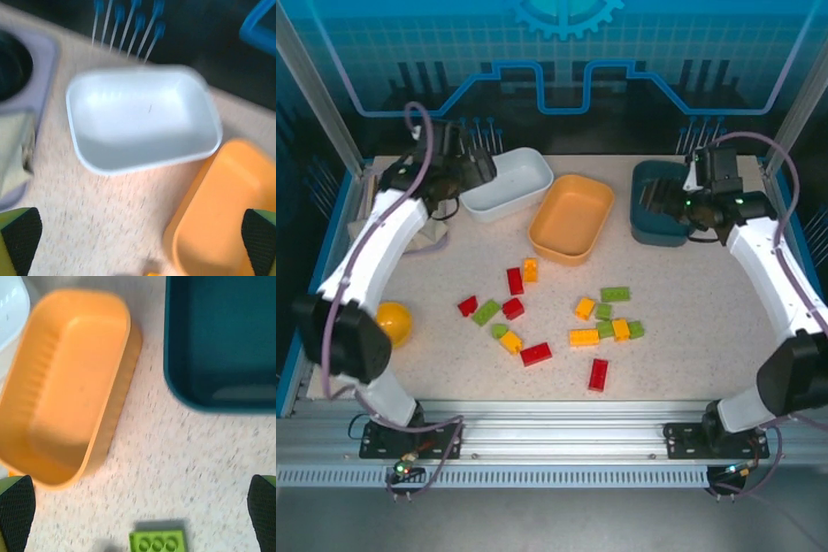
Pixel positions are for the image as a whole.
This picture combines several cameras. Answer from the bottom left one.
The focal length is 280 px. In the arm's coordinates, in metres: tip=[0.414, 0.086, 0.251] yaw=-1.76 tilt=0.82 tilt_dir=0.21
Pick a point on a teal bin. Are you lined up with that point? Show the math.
Teal bin: at (255, 313)
Spot straight below the gripper: (224, 473)
Offset right in the picture ≈ 0.053 m
Offset up in the picture ≈ 0.178 m
Picture right, in the arm's axes = (cos(yaw), sin(yaw)) = (cos(-1.76), sin(-1.76)) = (-0.188, -0.982)
Picture up, in the arm's axes = (-sin(yaw), cos(yaw)) = (0.982, -0.188)
Move = offset right * picture right + offset up * picture up = 0.053 * (-0.188, -0.982) + 0.178 * (0.982, -0.188) = (0.165, -0.086) m
New position = tip + move = (0.414, 0.086) + (0.165, -0.086) = (0.579, 0.000) m
Length of the move = sqrt(0.165^2 + (-0.086)^2) = 0.186 m
Lined up (within 0.02 m)? 0.186 >= 0.02, so no
